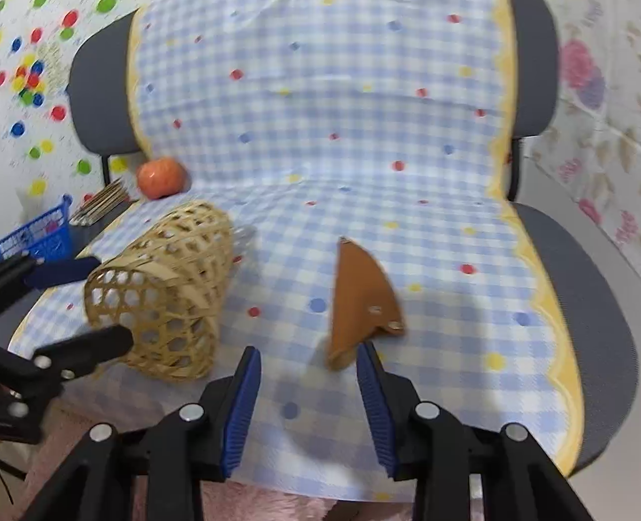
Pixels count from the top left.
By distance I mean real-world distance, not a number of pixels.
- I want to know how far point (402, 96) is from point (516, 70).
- About 6.7 inches.
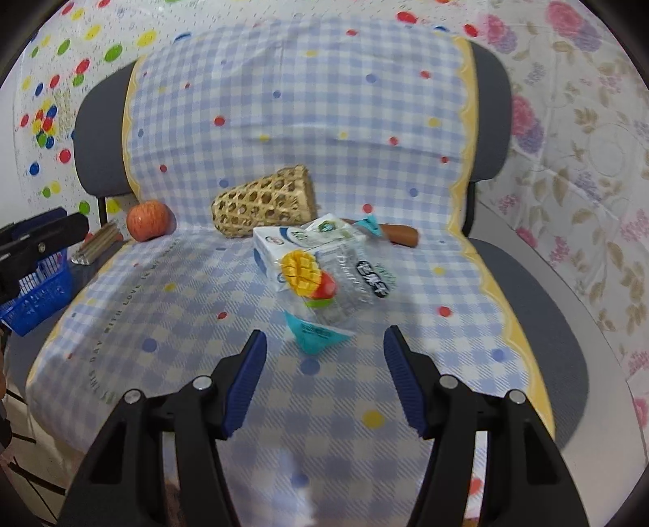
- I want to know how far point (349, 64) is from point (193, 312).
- About 14.4 inches.
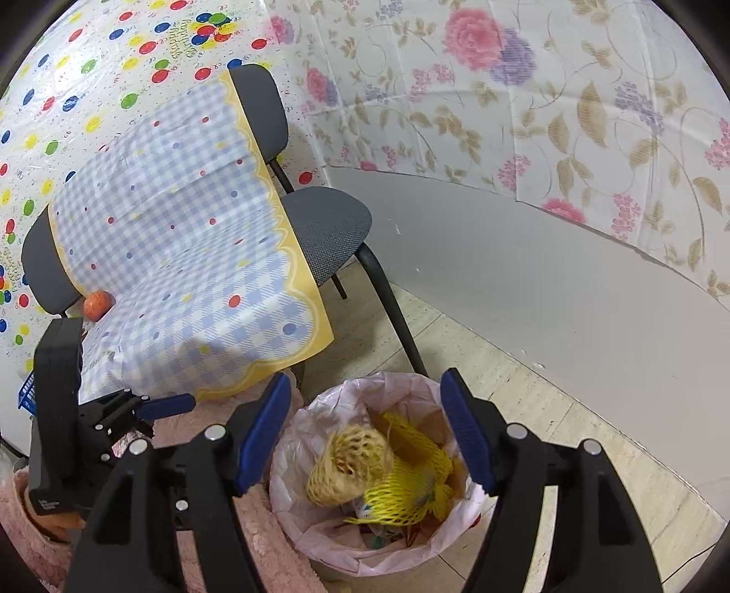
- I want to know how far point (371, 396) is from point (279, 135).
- About 21.2 inches.
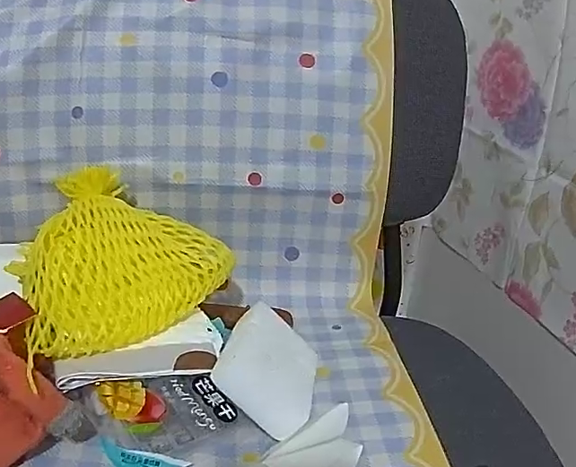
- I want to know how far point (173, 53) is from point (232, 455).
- About 13.9 inches.
